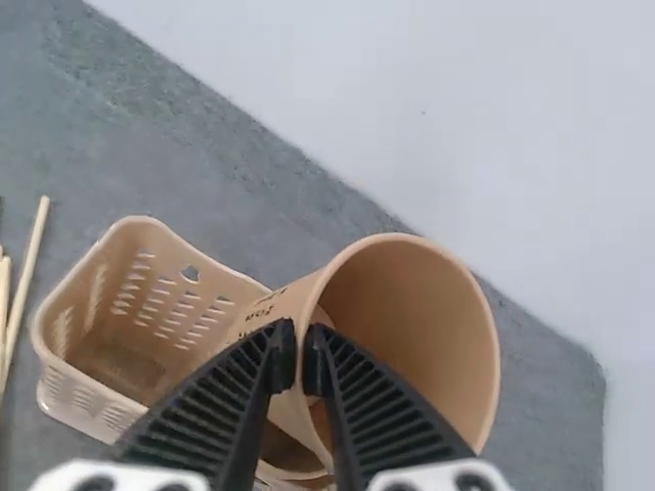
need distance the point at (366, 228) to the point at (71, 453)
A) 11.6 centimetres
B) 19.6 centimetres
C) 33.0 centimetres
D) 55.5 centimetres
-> C) 33.0 centimetres
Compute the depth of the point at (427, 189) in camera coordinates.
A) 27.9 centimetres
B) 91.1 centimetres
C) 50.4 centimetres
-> C) 50.4 centimetres
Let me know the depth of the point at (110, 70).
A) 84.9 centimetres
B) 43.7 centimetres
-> B) 43.7 centimetres
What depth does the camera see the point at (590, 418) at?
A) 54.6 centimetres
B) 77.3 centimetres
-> A) 54.6 centimetres
